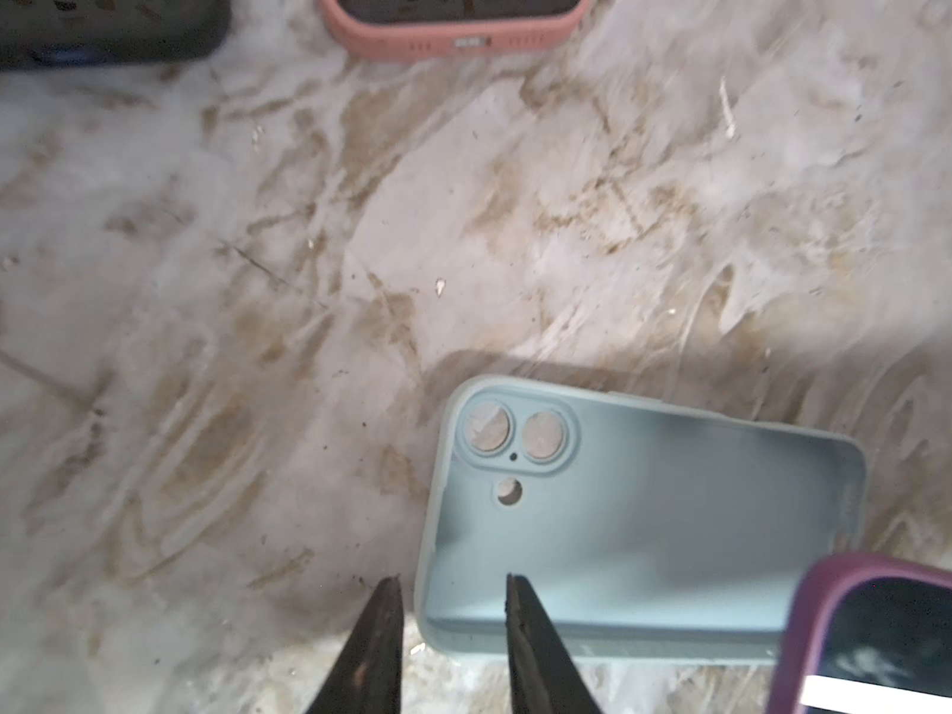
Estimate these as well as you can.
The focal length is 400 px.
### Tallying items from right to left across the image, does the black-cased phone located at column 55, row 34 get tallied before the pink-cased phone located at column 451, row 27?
no

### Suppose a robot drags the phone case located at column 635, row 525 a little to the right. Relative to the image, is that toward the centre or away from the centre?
away from the centre

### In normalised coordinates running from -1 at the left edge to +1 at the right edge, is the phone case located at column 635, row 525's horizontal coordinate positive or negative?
positive

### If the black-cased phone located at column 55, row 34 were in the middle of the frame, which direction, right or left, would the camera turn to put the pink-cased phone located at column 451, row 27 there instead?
right

